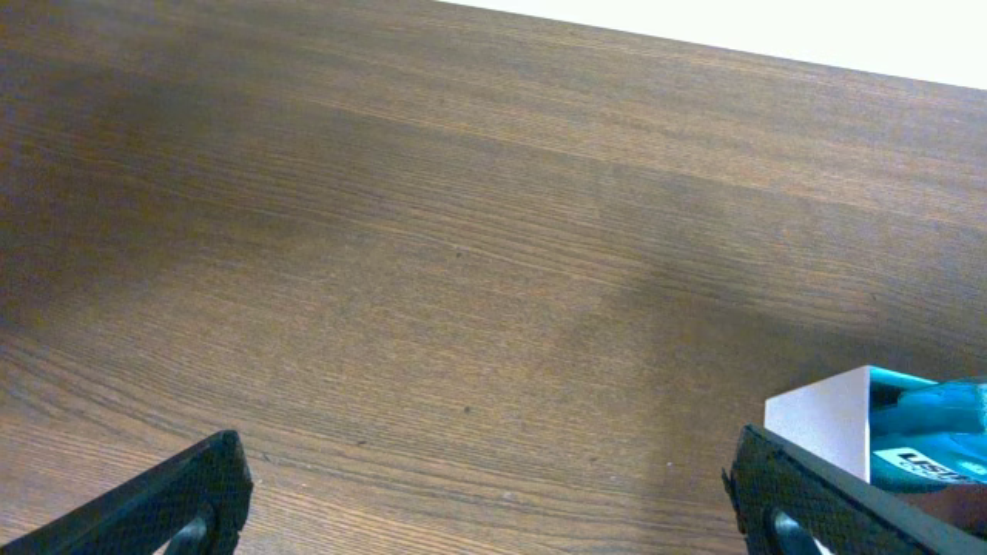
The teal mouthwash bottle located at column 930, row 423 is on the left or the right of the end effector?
right
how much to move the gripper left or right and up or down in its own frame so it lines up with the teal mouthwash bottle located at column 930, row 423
right by 18.2 cm / down by 7.3 cm
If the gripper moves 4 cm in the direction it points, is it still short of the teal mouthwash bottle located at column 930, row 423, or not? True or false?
true
